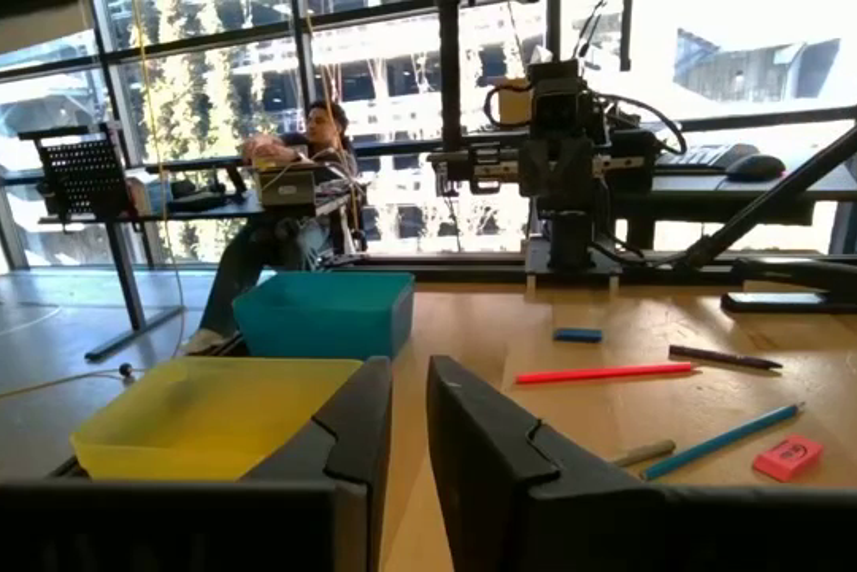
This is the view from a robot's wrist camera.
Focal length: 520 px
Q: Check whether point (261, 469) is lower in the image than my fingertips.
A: Yes.
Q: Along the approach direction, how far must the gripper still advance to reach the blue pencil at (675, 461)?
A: 20.4 centimetres.
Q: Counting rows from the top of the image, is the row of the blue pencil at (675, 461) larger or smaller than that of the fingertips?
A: Larger.
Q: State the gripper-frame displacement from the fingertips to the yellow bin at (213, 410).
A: 14.5 centimetres to the left, 19.7 centimetres down, 29.2 centimetres forward.
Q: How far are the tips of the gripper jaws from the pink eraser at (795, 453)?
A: 39.0 centimetres.
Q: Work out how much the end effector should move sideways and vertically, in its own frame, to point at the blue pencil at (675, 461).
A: 21.0 centimetres to the right, 18.2 centimetres down.
